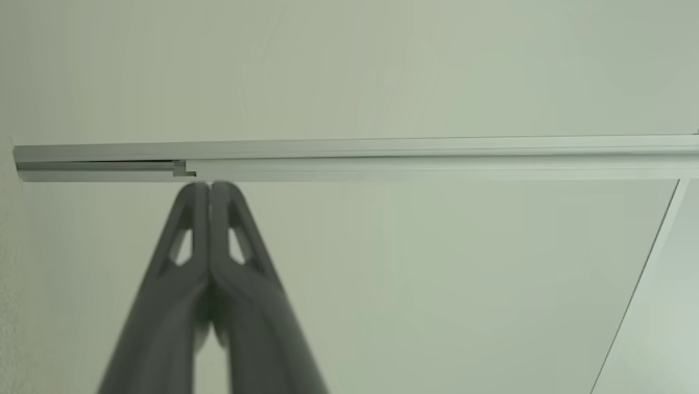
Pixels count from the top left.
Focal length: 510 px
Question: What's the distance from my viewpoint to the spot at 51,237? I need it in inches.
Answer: The spot at 51,237 sits about 29.7 in away.

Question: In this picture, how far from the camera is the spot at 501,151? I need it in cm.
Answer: Depth: 83.8 cm.

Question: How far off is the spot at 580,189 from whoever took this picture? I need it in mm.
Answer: It's 899 mm away.

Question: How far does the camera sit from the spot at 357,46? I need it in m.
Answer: 0.704 m.

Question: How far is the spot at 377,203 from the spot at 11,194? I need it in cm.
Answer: roughly 56.8 cm

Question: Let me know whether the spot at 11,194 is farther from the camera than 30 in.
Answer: no

